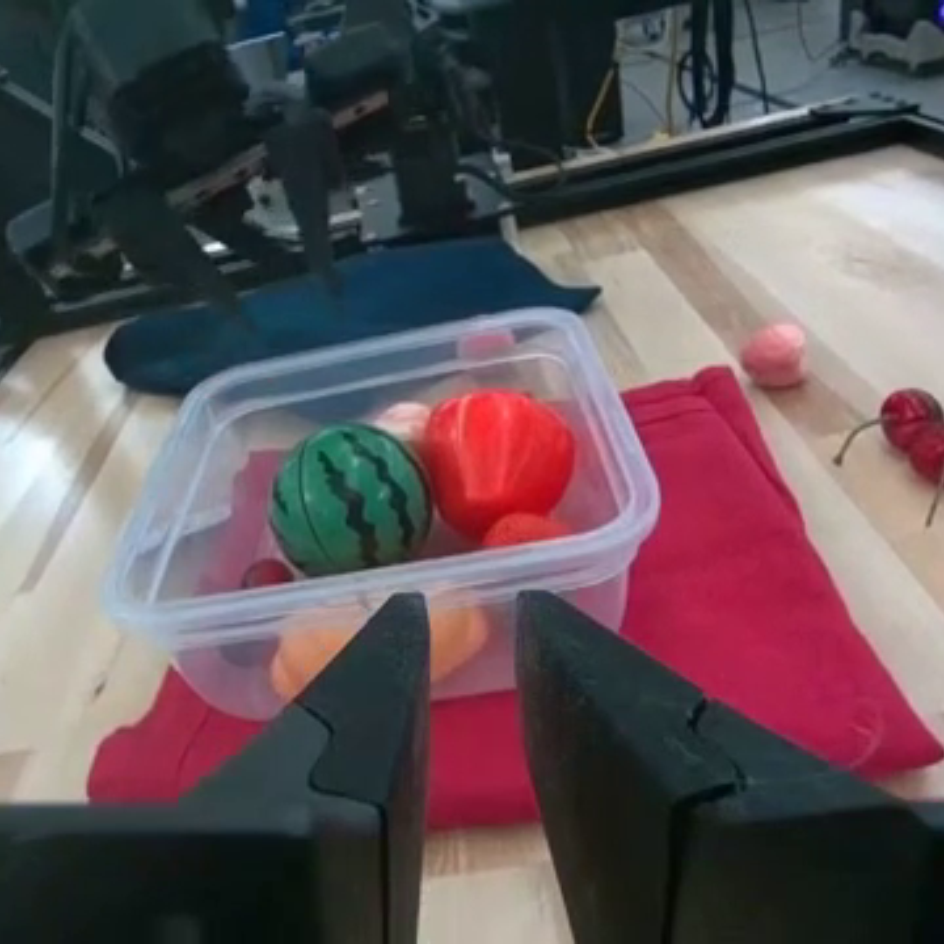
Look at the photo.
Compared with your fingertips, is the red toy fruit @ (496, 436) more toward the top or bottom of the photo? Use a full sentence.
The red toy fruit @ (496, 436) is closer to the top edge than the fingertips.
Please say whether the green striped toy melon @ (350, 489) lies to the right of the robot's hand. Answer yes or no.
No.
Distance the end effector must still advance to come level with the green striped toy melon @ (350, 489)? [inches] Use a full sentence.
Along the tool axis, the green striped toy melon @ (350, 489) sits beyond the tool tip by 7.3 in.
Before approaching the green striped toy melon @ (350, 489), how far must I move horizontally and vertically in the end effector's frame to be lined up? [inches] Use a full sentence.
The in-plane displacement from the gripper axis to the green striped toy melon @ (350, 489) amounts to 1.0 in to the left and 2.2 in down.
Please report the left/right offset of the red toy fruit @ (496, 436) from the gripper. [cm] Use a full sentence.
The lateral move that lines the hand up with the red toy fruit @ (496, 436) is 3.0 cm to the right.
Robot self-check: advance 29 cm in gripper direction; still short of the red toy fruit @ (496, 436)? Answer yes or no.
No.
